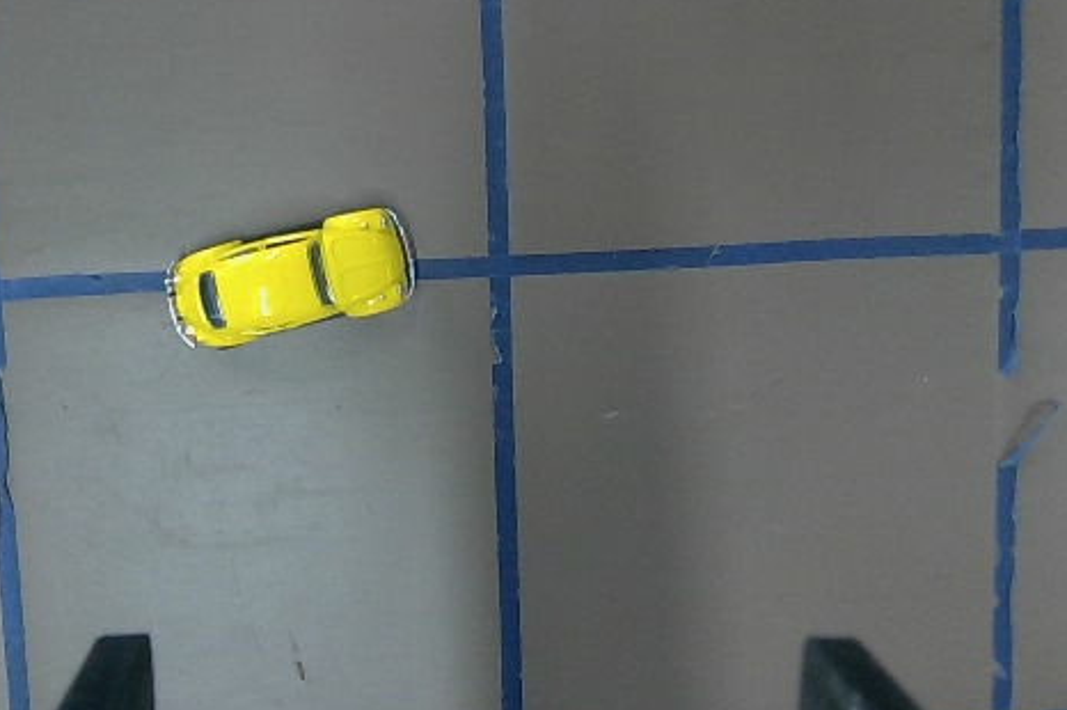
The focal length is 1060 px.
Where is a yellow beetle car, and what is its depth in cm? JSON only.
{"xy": [234, 294], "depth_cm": 48.1}
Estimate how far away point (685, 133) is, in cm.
48.8
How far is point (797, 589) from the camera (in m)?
0.52
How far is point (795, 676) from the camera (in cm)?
52.5
